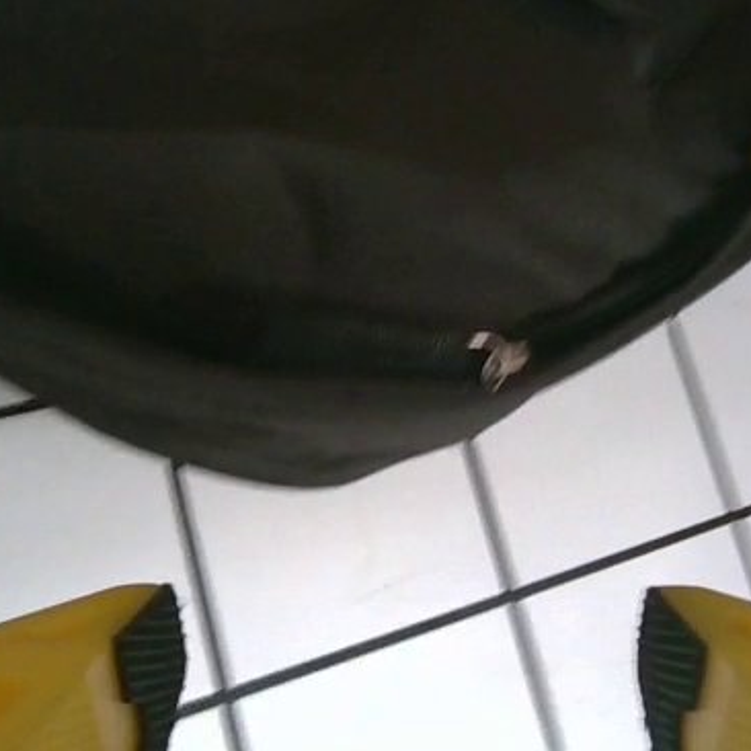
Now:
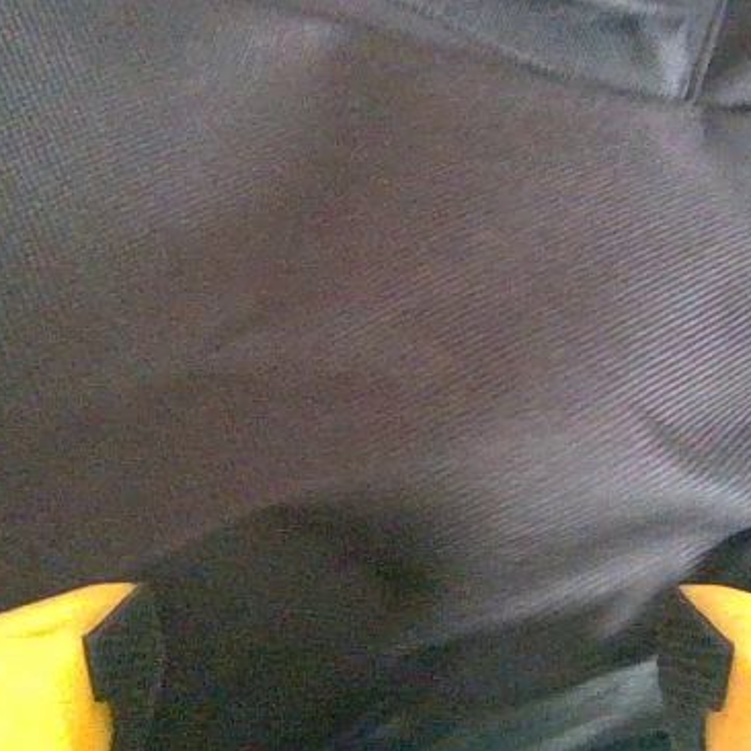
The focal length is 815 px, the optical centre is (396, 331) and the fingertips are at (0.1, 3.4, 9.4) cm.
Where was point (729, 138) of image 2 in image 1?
[668, 118]
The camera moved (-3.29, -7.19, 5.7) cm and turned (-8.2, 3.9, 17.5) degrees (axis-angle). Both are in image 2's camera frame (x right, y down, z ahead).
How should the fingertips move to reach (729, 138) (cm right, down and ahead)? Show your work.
Same point in image 1: (668, 118)
Lens distortion: small
Without the rotation = (668, 118) rotated by (8.2, -3.9, -17.5) degrees = (525, -74)
Disparity in y = -74 - 138 = -212 px
Pixels from centre = -74 - 331 = -405 px
Depth = (focal length · move down - pixels from centre · move ahead) / disparity = (815 · (-7.19) - (-405) · 5.7) / (-212) = (-5859.85 - (-2308.5)) / (-212) = -3551.35 / (-212) = 16.8 cm
Right of the camera = (x - centre x) · depth / focal length = (729 - 396) · 16.8 / 815 = 6.9 cm
Down from the camera = (y - centre y) · depth / focal length = (138 - 331) · 16.8 / 815 = -4.0 cm
From the fingertips = (right, down, depth) - fingertips = (6.9, -4.0, 16.8) - (0.1, 3.4, 9.4) = (6.8, -7.4, 7.4) cm
Between the fingers? no
